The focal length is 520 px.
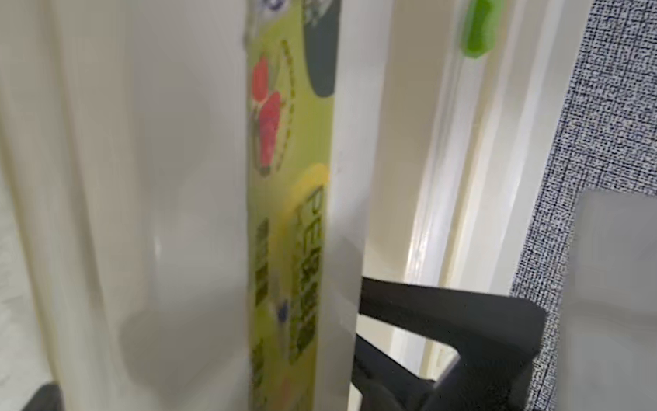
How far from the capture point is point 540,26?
0.836ft

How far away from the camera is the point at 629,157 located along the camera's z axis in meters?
0.60

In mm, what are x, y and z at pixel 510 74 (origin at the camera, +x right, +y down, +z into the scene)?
(78, -57, 255)

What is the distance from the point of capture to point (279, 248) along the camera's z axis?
9.9 centimetres

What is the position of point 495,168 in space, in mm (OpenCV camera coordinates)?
(78, -20, 288)

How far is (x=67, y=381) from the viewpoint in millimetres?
112

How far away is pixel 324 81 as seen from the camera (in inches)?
3.60

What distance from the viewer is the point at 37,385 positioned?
0.582ft

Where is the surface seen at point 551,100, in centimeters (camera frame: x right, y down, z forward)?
(11.5, -5.6, 31.5)

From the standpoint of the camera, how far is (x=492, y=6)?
0.18 metres

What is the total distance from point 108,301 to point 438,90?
139 millimetres

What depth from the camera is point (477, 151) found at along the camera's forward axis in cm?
26.0

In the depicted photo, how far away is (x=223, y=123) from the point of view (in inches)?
2.94
